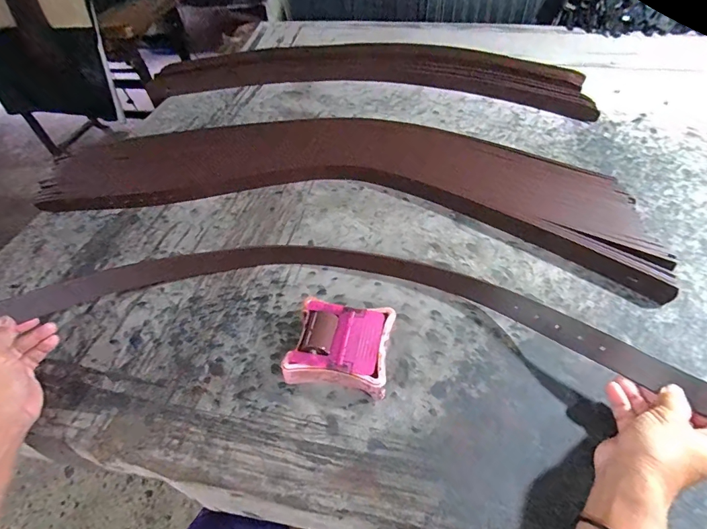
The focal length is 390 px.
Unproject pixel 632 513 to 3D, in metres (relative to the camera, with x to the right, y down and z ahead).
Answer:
(0.222, 0.199, 0.309)

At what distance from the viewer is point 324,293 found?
21.35 inches

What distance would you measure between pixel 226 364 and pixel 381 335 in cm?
19.4

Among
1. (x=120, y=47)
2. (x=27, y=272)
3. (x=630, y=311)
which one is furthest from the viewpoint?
(x=120, y=47)

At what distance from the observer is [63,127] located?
81.27 inches

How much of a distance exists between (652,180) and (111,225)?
0.909m

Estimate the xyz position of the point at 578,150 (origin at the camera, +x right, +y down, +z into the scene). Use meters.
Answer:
(0.417, -0.212, 0.719)

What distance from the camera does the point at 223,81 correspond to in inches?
38.06

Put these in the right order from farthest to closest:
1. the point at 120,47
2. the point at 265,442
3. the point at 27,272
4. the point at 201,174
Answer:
the point at 120,47
the point at 201,174
the point at 27,272
the point at 265,442

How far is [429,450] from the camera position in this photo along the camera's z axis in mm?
405

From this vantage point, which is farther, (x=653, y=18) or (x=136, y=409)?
(x=653, y=18)

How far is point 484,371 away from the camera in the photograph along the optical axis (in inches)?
18.10

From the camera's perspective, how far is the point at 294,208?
0.660 metres

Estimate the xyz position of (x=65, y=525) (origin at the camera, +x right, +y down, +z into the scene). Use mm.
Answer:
(-777, 705, 1050)

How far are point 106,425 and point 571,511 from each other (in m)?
0.481

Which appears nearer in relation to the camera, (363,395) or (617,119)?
(363,395)

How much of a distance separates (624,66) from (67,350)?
3.933ft

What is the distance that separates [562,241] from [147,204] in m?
0.688

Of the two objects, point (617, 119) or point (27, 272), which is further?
point (617, 119)

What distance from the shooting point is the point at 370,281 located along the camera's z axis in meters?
0.554

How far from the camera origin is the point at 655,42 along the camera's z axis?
3.131ft

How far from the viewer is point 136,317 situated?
52.3 centimetres

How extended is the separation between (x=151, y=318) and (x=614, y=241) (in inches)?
25.80
